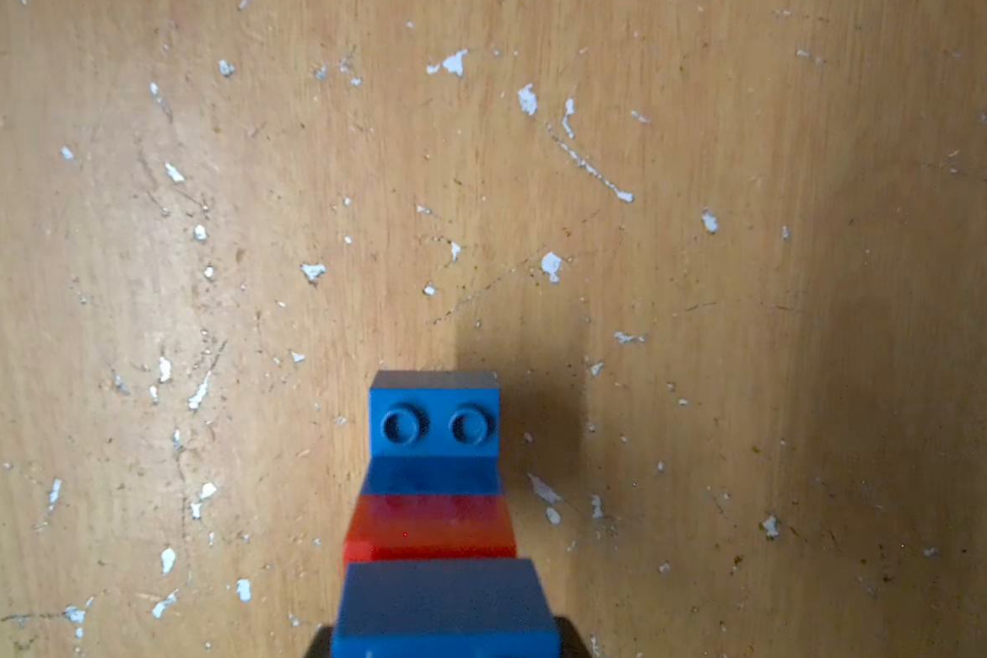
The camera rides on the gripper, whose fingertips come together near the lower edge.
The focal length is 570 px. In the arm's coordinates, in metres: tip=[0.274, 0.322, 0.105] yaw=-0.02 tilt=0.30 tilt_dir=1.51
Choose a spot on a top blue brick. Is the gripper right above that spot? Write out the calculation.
Top blue brick: pixel (435, 412)
Going straight down, the gripper lands at: (429, 655)
Gap right in the image ≈ 0.001 m
Gap up in the image ≈ 0.027 m
Image right, in the arm's axes = (cos(yaw), sin(yaw)) = (cos(-0.02), sin(-0.02)) = (1.000, -0.020)
Image up, in the arm's axes = (-sin(yaw), cos(yaw)) = (0.020, 1.000)
Move = gap right × image right + gap up × image up = 0.001 × (1.000, -0.020) + 0.027 × (0.020, 1.000) = (0.002, 0.027) m
Target = tip + move = (0.274, 0.322) + (0.002, 0.027) = (0.276, 0.349) m
Distance to move = √(0.002² + 0.027²) = 0.027 m
Lined up (within 0.02 m)? 0.027 ≥ 0.02, so no
